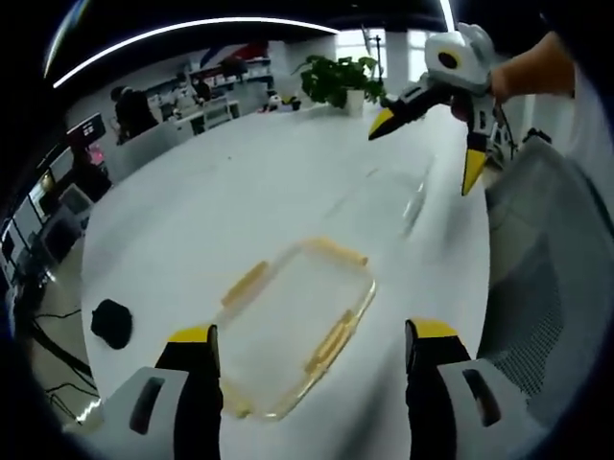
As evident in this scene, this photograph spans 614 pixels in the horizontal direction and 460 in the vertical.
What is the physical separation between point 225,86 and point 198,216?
4685mm

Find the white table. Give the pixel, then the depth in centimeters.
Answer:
(221, 193), 35.8 centimeters

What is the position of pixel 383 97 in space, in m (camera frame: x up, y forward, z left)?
(0.657, 0.799, -0.348)

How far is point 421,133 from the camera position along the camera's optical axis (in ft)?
1.81

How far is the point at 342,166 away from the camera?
386 millimetres

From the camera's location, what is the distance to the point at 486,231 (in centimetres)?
22.7

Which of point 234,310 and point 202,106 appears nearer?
point 234,310

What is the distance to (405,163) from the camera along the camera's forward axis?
0.39 meters

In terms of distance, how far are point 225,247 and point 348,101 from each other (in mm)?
743

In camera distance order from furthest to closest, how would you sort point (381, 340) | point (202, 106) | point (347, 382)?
point (202, 106) > point (381, 340) > point (347, 382)

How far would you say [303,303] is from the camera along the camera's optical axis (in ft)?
0.62

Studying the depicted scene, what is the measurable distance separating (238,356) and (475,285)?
0.857 feet

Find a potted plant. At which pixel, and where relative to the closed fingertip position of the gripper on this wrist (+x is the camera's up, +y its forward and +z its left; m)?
(337, 82), offset (0.629, 0.514, -0.100)

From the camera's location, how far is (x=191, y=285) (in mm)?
211

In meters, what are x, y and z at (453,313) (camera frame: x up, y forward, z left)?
(-0.084, 0.156, -0.142)

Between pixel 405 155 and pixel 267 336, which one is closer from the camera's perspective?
pixel 267 336

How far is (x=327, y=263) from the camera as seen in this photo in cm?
22.2

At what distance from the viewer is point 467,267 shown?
191 mm

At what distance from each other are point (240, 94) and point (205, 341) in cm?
357.9

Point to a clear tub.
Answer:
(389, 196)
